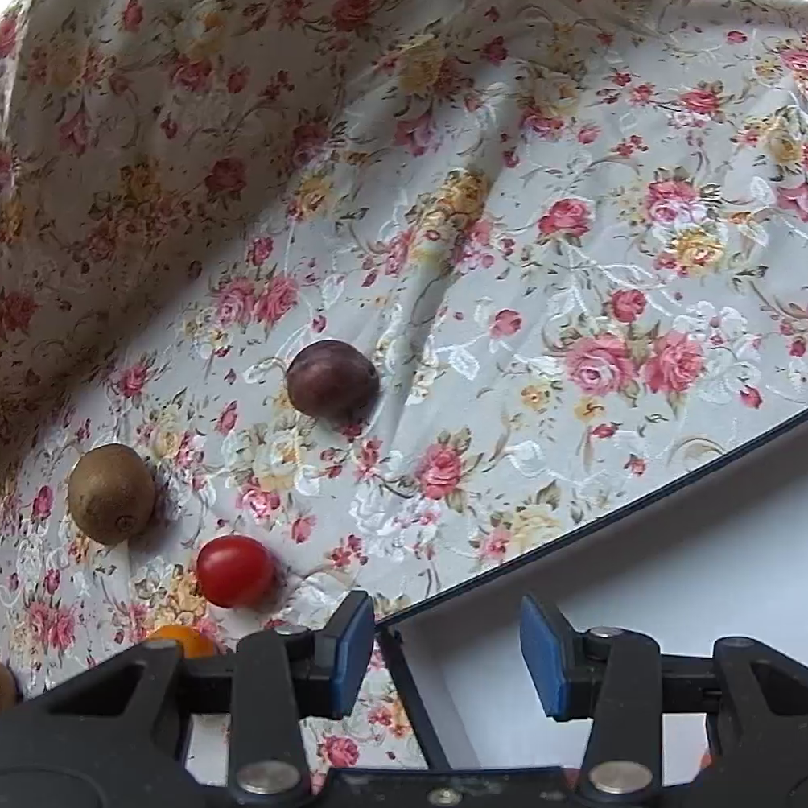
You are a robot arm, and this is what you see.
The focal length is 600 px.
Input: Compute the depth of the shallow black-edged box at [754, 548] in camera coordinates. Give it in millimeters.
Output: 207 mm.
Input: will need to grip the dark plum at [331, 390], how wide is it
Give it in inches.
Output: 1.7 in.
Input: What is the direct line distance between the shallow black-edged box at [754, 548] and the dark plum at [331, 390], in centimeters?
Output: 18.5 cm.
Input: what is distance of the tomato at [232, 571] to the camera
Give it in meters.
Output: 0.250 m.
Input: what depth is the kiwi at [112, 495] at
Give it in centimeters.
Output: 26.8 cm.
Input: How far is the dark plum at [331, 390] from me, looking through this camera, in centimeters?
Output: 25.6 cm.
